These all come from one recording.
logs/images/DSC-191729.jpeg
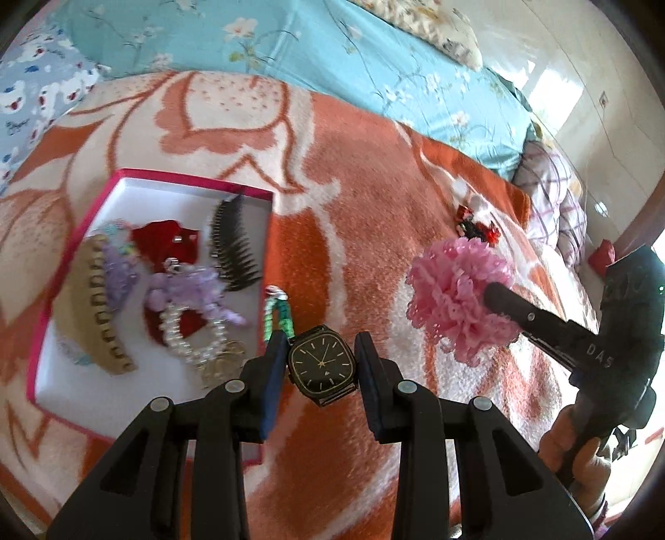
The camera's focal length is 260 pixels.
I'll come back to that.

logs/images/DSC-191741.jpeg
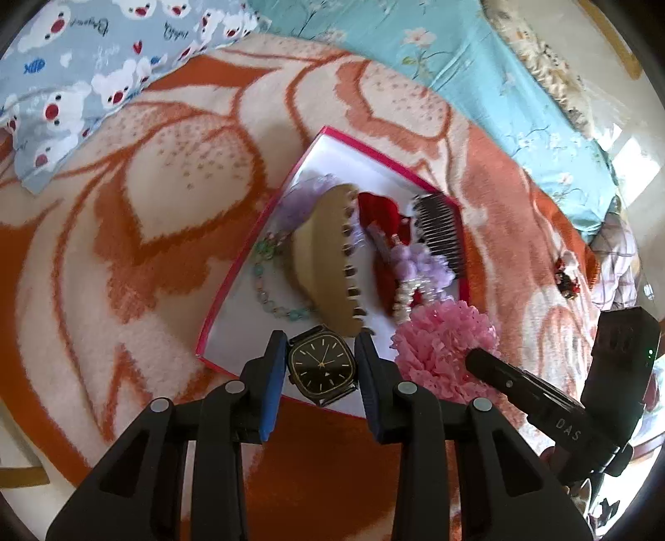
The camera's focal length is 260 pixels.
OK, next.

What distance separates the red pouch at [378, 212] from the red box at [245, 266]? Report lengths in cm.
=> Approximately 13.8 cm.
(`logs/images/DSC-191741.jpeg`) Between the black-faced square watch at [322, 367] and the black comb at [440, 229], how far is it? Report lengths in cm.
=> About 22.9 cm.
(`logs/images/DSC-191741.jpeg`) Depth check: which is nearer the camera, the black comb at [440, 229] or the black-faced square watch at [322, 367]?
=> The black-faced square watch, I think.
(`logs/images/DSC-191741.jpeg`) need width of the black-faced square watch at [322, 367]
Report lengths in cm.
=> 3.1 cm
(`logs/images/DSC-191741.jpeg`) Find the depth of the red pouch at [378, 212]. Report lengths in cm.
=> That's 24.3 cm.
